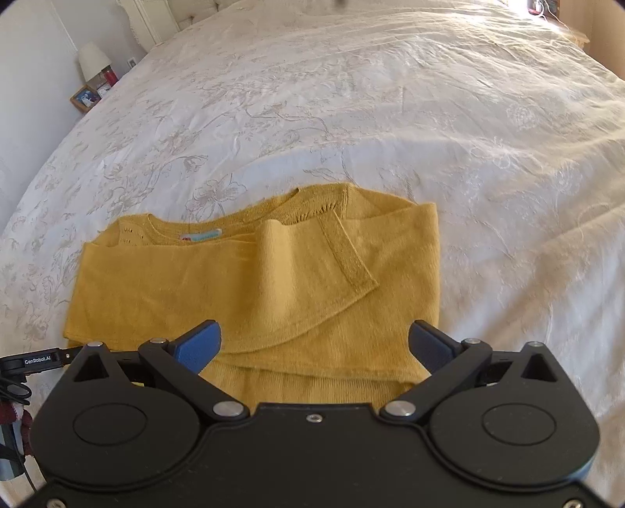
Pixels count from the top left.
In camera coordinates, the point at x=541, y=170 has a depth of 23 centimeters.
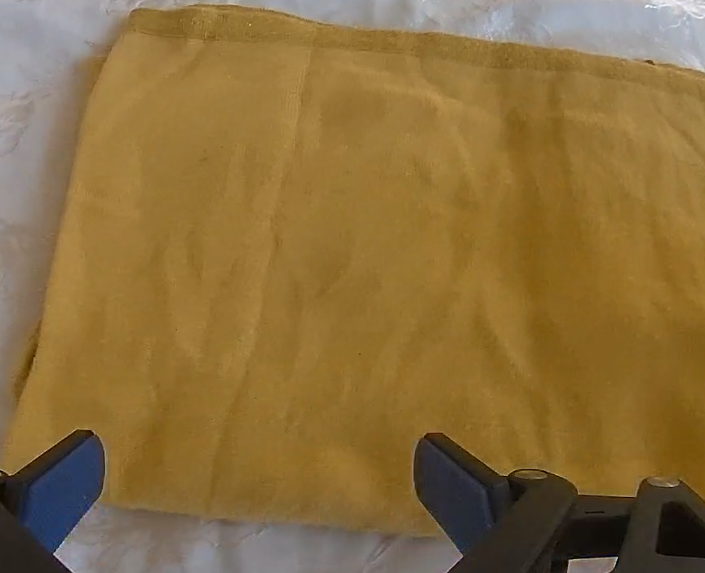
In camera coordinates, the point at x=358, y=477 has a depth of 20 centimeters.
